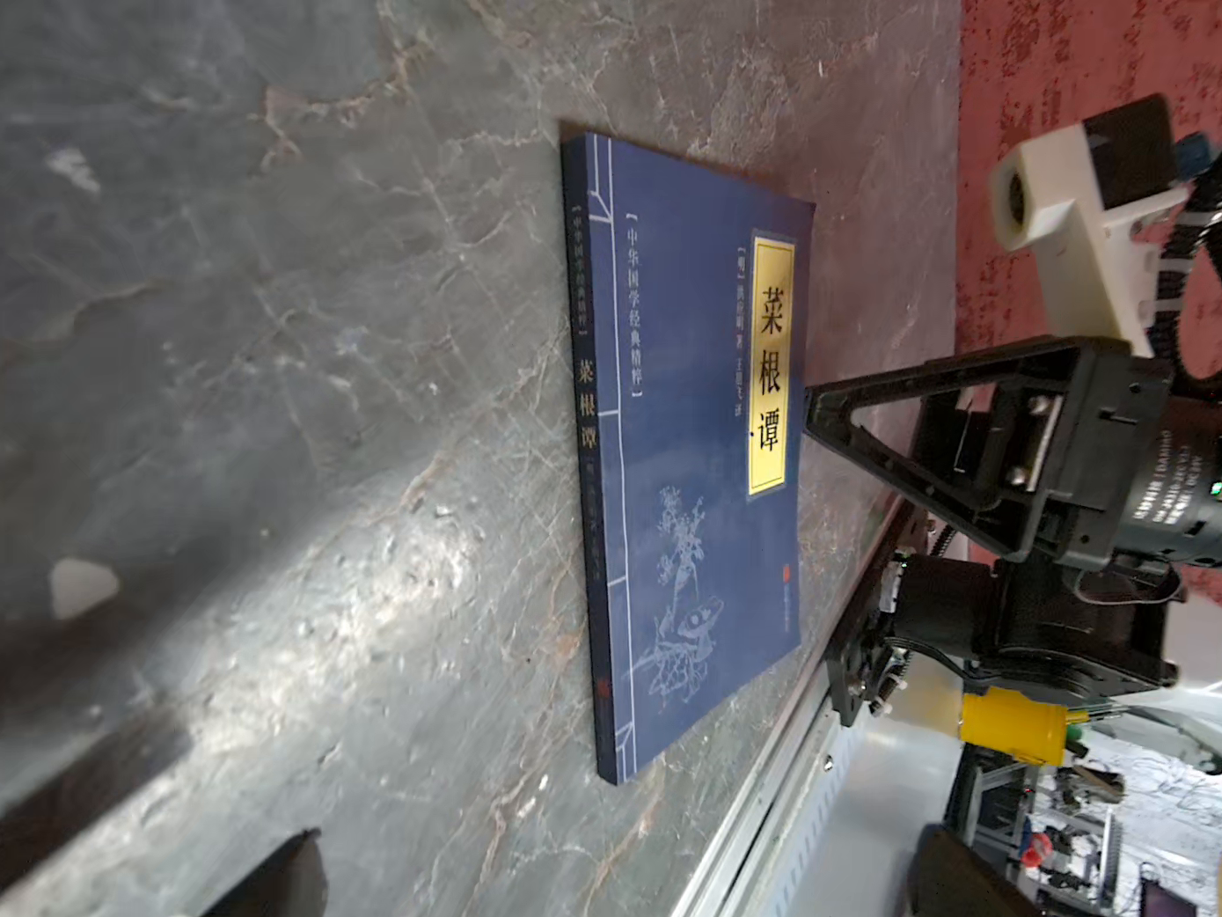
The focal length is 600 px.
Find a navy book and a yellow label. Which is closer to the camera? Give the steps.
Navy book: pixel (686, 244), depth ≈ 19.1 cm
Yellow label: pixel (774, 254), depth ≈ 23.0 cm
Compare the depths: 19.1 < 23.0
Closer to the camera: navy book
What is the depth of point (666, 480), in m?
0.20
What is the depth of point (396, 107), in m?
0.12
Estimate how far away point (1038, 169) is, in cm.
21.0
